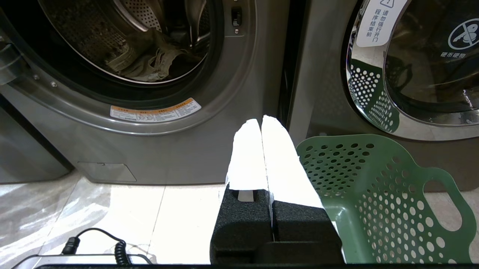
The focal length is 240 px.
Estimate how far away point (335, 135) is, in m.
0.624
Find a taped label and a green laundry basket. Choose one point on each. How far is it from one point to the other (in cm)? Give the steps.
Taped label: at (172, 113), depth ≈ 63.0 cm
Green laundry basket: at (368, 178), depth ≈ 68.4 cm
Offset across the image ≈ 57.0 cm
Depth offset = 68.4 - 63.0 = 5.4 cm
Total distance = √(offset across the image² + depth offset²) = √(57.0² + 5.4²) = 57.3 cm
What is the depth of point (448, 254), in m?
0.446
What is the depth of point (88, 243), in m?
0.742
